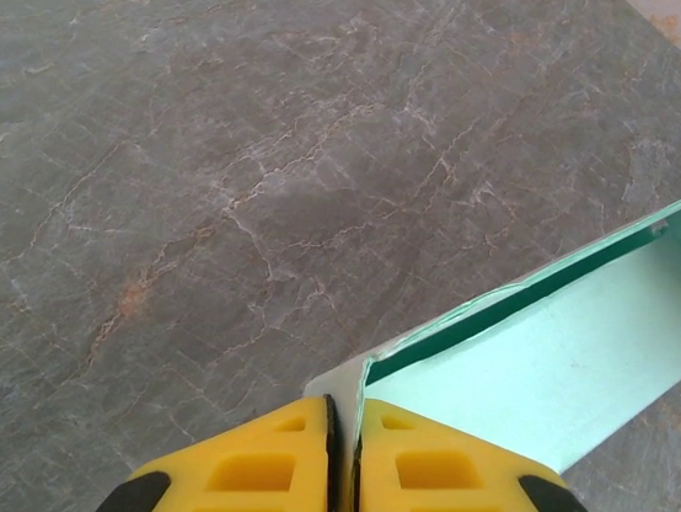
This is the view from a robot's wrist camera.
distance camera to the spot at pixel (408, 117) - 0.314 m
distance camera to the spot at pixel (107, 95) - 0.254 m
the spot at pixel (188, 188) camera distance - 0.242 m
